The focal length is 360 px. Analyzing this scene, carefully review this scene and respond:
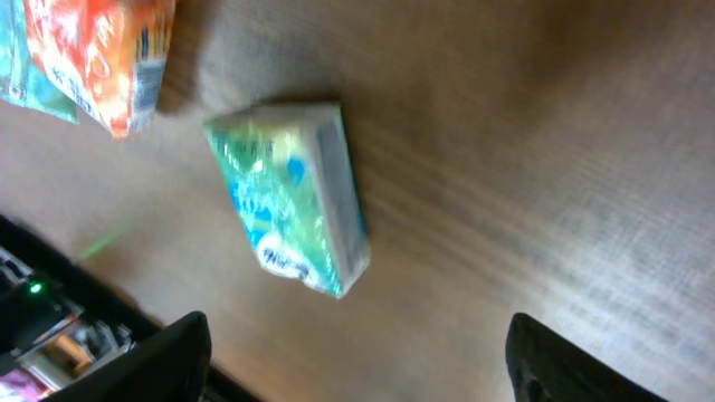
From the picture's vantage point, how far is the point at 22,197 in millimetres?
383

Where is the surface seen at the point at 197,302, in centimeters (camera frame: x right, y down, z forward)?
(-13.4, 8.7, 30.7)

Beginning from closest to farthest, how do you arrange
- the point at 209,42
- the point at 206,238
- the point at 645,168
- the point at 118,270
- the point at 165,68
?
the point at 645,168, the point at 209,42, the point at 165,68, the point at 206,238, the point at 118,270

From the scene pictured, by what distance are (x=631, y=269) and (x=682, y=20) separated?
7.4 centimetres

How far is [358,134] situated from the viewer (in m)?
0.138

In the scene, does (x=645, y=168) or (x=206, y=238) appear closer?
(x=645, y=168)

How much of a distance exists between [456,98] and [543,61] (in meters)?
0.026

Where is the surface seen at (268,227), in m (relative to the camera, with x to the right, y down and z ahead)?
(-0.034, 0.011, 0.144)

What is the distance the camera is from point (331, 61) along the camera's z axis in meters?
0.127

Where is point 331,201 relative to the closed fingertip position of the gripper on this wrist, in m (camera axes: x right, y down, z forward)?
(-0.008, -0.034, 0.036)

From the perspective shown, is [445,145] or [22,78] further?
[22,78]

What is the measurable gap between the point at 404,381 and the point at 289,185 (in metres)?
0.156

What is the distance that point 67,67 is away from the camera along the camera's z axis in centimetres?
15.5

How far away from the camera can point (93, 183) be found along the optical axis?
0.919ft

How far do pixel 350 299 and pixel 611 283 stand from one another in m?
0.121

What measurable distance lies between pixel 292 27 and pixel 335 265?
0.088 meters

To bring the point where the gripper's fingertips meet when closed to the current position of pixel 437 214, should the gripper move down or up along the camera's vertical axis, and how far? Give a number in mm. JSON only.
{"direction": "up", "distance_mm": 29}

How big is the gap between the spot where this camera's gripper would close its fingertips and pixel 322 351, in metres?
0.168

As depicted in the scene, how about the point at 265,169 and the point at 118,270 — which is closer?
the point at 265,169

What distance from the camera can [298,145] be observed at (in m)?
0.115

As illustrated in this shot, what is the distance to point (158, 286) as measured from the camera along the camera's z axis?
0.332 metres

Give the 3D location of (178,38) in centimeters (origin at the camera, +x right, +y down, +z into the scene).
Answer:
(-7.6, -7.0, 15.5)

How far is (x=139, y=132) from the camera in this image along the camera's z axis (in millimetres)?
210

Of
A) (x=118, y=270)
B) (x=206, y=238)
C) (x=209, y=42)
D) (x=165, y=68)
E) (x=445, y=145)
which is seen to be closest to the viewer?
(x=445, y=145)

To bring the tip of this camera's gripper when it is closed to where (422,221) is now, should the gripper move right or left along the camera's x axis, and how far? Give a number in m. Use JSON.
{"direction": "right", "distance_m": 0.028}

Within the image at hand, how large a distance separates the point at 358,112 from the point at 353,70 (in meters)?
0.015

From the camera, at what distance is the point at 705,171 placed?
0.093 m
